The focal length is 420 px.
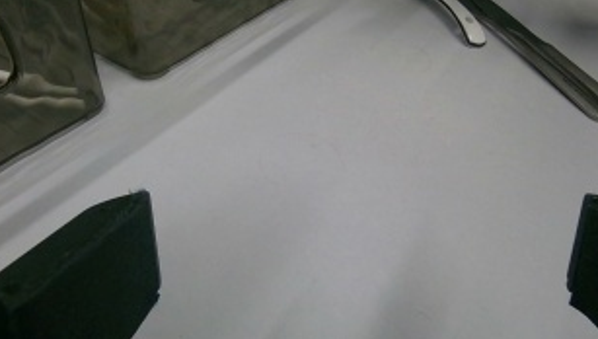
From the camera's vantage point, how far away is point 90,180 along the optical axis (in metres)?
0.176

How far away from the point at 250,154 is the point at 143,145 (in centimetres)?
4.7

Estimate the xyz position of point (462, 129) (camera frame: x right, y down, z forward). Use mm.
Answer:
(88, -21, 222)

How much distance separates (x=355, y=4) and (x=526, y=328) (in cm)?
24.6

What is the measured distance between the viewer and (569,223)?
7.24 inches

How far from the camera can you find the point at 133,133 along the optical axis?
197mm

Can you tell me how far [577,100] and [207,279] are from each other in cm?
24.1

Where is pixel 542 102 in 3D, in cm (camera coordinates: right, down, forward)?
(14.9, -4.1, 24.9)

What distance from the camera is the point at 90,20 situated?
0.710ft

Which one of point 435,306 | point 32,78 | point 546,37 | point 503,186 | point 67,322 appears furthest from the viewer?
point 546,37

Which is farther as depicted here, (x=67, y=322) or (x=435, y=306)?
(x=435, y=306)

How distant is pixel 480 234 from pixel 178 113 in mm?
150

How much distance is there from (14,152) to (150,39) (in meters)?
0.080

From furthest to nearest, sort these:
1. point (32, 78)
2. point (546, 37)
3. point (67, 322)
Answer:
point (546, 37)
point (32, 78)
point (67, 322)

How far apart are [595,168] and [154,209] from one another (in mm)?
217

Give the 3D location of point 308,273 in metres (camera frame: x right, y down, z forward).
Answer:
(0.004, 0.039, 0.155)

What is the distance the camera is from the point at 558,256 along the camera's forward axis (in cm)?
17.1

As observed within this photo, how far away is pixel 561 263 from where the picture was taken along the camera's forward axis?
0.168m

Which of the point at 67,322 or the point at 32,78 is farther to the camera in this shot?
the point at 32,78

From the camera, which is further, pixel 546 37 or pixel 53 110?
pixel 546 37

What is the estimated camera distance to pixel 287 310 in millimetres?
144

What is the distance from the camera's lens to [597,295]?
0.077 m

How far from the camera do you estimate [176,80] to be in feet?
0.741
